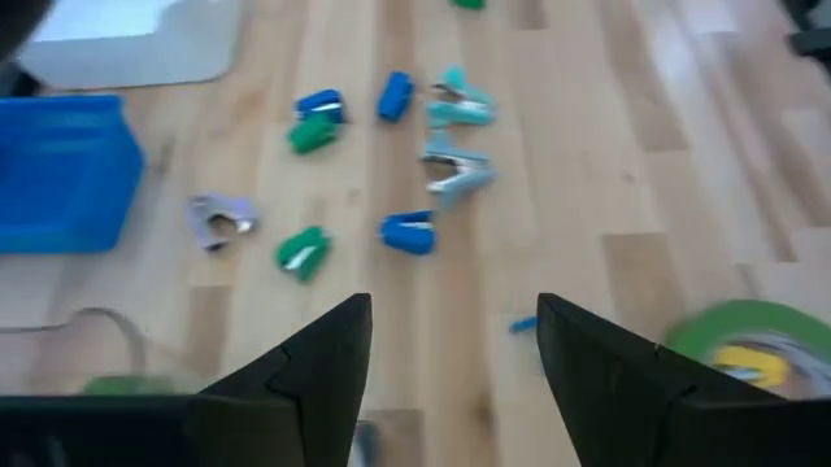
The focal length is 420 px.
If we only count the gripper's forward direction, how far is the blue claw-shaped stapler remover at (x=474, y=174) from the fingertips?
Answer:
9 inches from the fingertips.
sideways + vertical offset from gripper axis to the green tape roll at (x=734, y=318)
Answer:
Go 7 inches right and 3 inches down.
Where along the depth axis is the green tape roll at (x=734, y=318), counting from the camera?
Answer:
10 inches, roughly.
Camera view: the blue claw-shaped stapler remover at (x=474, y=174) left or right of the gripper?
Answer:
Right, judging by the image.
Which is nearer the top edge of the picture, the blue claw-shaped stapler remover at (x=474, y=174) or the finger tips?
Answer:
The blue claw-shaped stapler remover at (x=474, y=174) is nearer the top of the picture than the finger tips.
